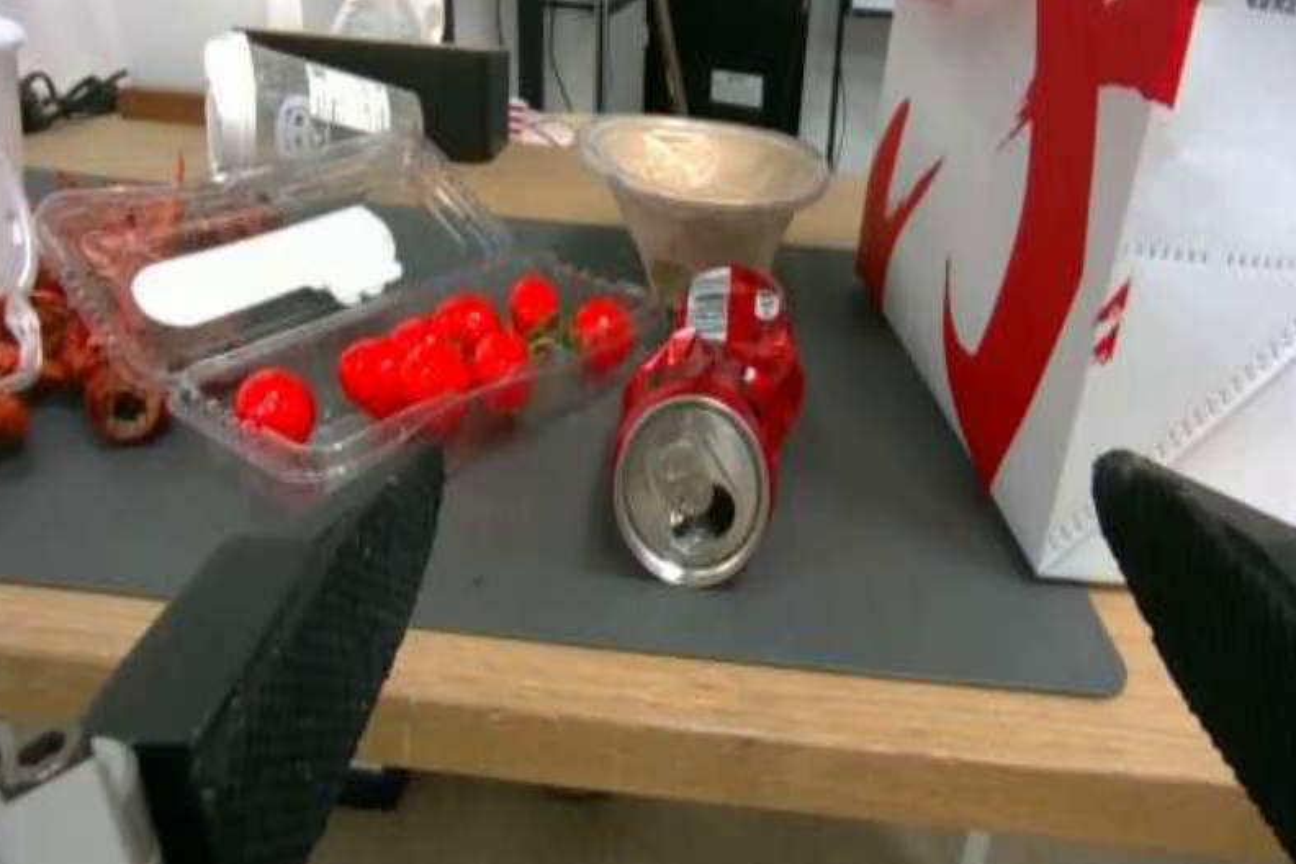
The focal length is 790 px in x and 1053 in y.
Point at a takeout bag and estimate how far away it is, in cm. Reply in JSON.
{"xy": [1172, 203], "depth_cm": 24.8}
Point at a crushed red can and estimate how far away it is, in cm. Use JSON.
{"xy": [709, 411], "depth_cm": 26.2}
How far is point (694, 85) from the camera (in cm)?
273.7
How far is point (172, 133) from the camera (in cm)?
75.2
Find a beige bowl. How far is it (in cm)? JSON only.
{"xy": [742, 174], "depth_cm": 55.9}
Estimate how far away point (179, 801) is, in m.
0.067
